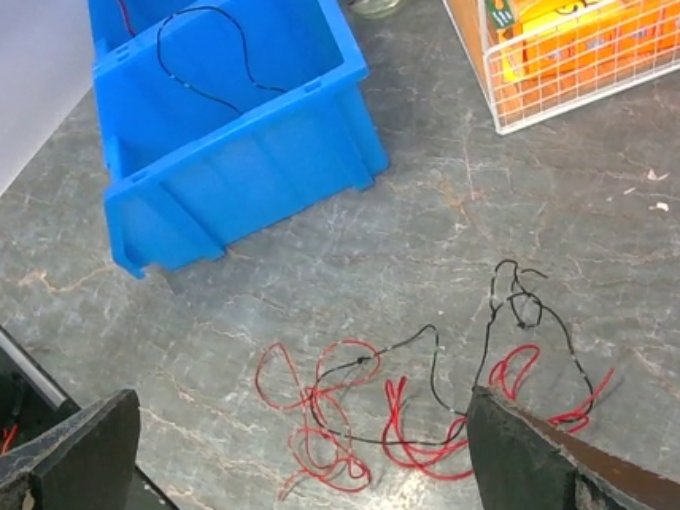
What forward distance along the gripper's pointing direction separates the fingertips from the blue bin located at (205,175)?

0.290 m in the pointing direction.

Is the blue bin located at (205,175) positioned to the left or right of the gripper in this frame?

I'm going with left.

